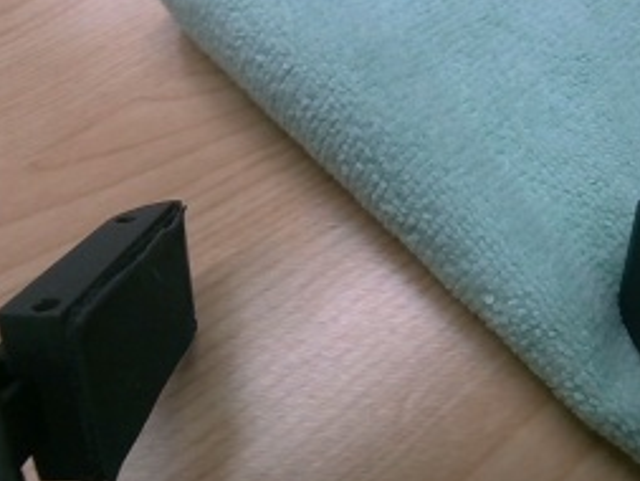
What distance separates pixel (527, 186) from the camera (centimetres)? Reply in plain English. Pixel (527, 186) has a depth from the camera of 9.3 centimetres.
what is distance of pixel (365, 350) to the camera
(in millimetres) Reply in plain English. The range from the camera to pixel (365, 350) is 100 millimetres.
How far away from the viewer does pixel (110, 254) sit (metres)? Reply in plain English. Pixel (110, 254) appears at a camera distance of 0.074 metres.
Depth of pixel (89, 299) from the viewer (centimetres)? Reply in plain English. Pixel (89, 299) sits 6.7 centimetres from the camera.
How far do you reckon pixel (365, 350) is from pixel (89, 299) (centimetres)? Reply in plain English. Going straight from pixel (365, 350) to pixel (89, 299) covers 5.0 centimetres.
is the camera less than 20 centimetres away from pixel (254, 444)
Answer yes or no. Yes
